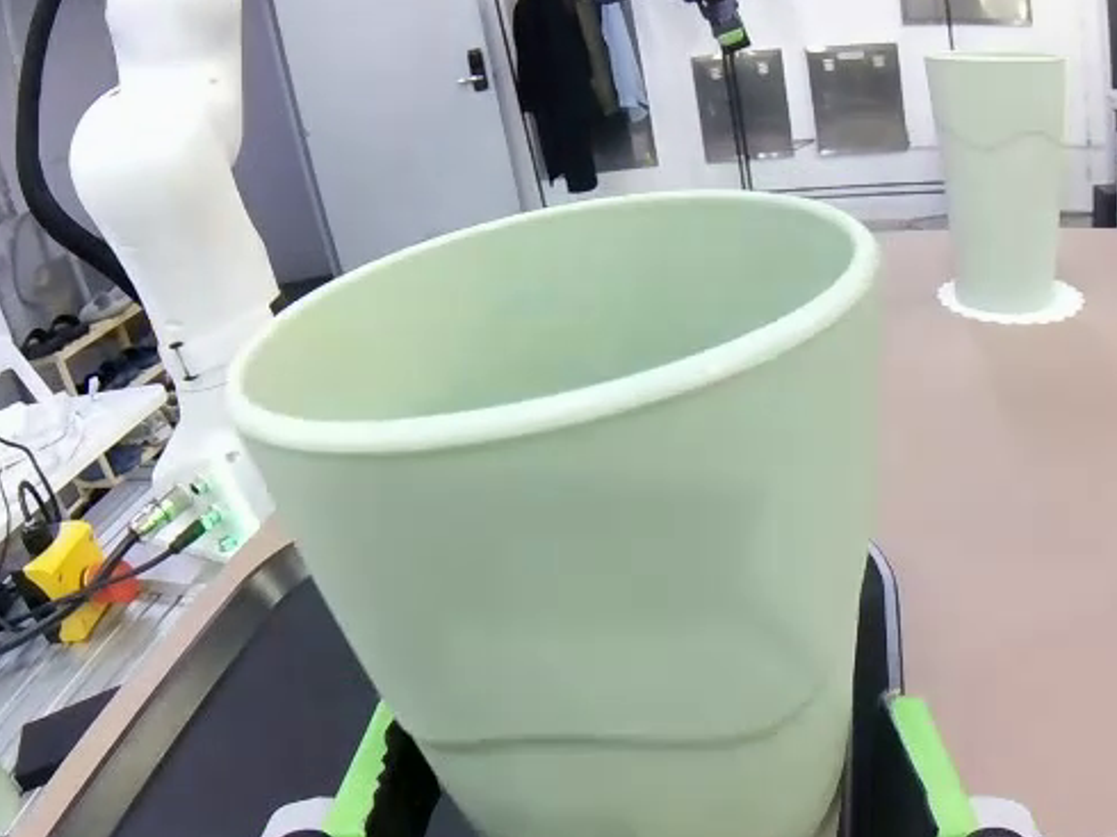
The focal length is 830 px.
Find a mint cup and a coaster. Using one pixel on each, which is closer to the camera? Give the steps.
Mint cup: pixel (564, 443), depth ~ 7.0 cm
Coaster: pixel (1070, 299), depth ~ 47.5 cm
Compare the depths: 7.0 < 47.5
Closer to the camera: mint cup
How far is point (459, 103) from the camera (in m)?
3.657
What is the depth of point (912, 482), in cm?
33.3
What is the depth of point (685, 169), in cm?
374.6
